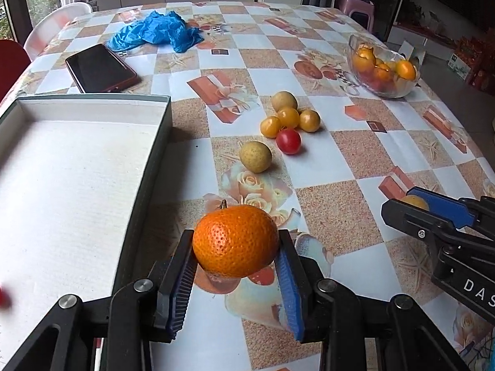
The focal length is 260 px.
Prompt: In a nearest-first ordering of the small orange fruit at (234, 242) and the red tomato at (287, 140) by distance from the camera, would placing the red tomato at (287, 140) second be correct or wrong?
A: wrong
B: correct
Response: B

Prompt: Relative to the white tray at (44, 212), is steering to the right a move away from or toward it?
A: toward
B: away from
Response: B

